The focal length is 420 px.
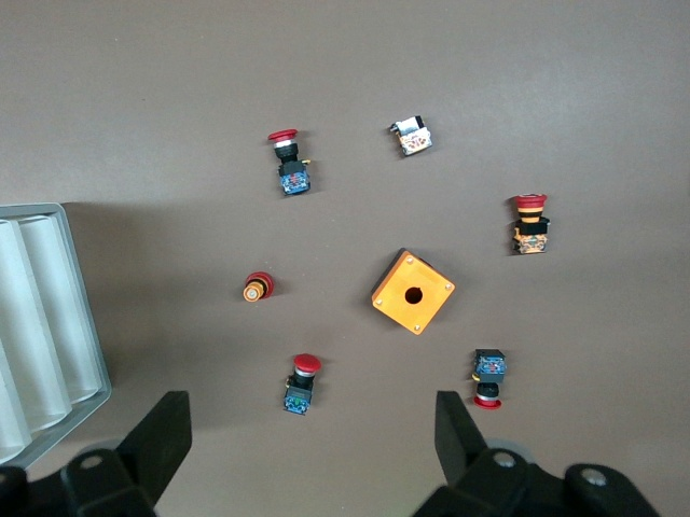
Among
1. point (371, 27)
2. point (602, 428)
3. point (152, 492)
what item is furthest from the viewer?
point (602, 428)

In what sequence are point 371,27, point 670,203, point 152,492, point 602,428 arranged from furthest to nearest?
point 602,428 > point 670,203 > point 371,27 > point 152,492

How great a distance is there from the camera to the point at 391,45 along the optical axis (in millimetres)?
518

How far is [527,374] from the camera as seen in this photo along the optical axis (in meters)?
0.598

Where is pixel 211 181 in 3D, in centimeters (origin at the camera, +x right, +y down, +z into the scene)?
(-18.0, -10.8, 55.2)

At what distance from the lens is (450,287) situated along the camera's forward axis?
51.0 centimetres

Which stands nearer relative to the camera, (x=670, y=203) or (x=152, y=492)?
(x=152, y=492)

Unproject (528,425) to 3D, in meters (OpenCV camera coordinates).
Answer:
(0.267, 0.241, 0.614)

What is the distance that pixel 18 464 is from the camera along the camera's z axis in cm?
43.9

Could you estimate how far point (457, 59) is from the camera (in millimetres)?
520

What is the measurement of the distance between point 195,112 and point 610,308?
24.41 inches

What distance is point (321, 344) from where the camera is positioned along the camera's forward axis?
0.593 metres

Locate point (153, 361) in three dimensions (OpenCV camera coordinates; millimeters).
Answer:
(-281, 142, 601)

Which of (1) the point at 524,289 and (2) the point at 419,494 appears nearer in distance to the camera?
(1) the point at 524,289

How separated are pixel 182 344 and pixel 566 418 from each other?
0.570m

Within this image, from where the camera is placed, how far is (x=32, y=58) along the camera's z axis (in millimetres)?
526

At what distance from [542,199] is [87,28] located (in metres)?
0.609

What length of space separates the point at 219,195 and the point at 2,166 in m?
0.291

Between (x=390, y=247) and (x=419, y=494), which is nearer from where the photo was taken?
(x=390, y=247)

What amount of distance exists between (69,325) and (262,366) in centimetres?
25.9

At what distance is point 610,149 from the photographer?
1.764 ft

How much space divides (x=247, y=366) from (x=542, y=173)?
0.484 metres

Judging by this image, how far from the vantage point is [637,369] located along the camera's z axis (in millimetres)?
594
